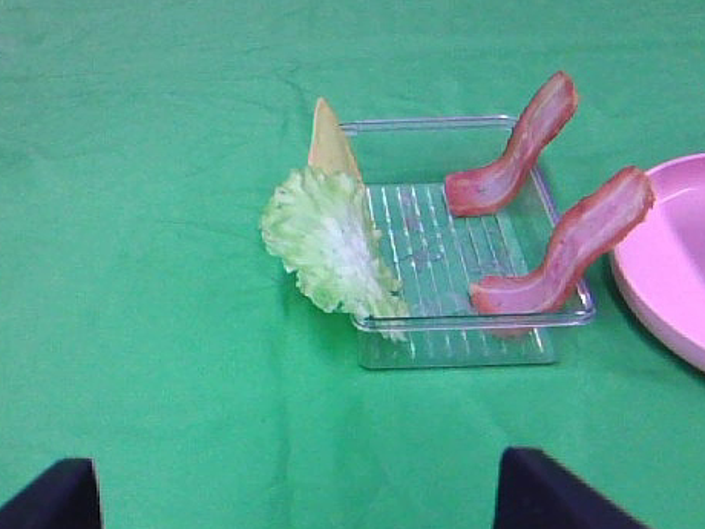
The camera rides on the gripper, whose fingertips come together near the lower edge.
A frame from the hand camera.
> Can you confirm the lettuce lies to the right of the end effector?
Yes.
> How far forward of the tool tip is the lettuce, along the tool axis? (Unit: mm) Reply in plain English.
In the gripper's forward direction, the gap from the tips to the lettuce measures 328 millimeters.
